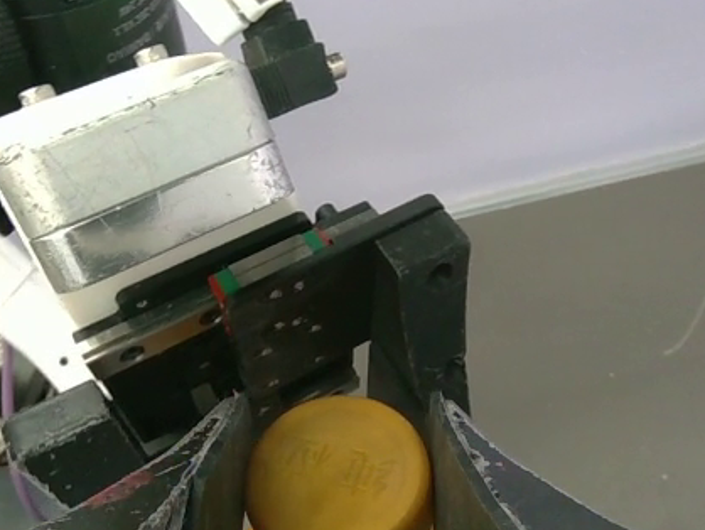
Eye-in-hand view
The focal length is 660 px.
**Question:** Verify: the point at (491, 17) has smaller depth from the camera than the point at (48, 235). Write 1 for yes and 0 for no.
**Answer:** 0

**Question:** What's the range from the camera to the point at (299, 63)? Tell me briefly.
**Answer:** Depth: 11.5 centimeters.

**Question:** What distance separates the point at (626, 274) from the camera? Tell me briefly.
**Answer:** Close to 68.4 centimeters.

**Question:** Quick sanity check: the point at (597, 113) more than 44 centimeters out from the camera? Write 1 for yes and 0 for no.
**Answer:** 1

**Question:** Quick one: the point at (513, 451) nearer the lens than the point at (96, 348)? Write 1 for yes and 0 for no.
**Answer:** 0

